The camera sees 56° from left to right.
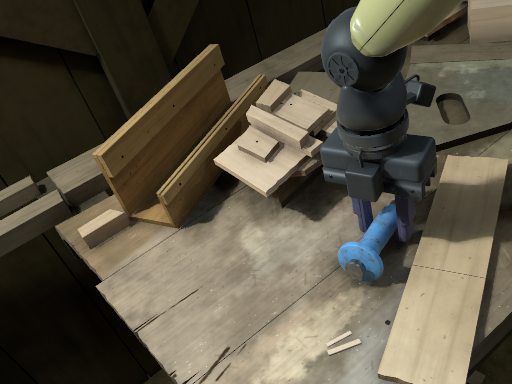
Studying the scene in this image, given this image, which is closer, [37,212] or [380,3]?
[380,3]

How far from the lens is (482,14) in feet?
2.772

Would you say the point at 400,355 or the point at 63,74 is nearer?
the point at 400,355

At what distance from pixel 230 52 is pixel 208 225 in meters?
0.607

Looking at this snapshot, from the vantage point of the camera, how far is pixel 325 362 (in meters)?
0.477

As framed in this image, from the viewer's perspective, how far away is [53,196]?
0.841 metres

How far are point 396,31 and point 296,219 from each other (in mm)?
320

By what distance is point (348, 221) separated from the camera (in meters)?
0.618

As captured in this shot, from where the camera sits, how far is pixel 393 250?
0.563 meters

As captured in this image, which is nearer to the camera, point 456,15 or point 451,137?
point 451,137

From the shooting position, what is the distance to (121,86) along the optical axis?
0.996 meters

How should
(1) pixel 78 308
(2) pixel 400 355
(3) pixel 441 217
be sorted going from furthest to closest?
(1) pixel 78 308
(3) pixel 441 217
(2) pixel 400 355

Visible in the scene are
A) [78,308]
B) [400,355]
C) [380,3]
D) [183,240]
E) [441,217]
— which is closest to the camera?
[380,3]

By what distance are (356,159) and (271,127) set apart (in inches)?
7.45

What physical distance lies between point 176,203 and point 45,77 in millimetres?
460

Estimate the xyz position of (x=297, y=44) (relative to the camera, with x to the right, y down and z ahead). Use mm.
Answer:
(92, -328, 1075)

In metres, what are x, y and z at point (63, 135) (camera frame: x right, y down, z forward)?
(-0.399, -0.117, 1.004)

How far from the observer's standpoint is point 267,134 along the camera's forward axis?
686 mm

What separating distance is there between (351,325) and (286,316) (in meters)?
0.072

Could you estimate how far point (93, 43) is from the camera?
937 mm

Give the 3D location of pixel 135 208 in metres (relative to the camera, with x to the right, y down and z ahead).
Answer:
(-0.184, 0.025, 0.737)

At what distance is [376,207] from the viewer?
0.624 metres

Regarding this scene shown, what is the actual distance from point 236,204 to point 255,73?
0.412 m
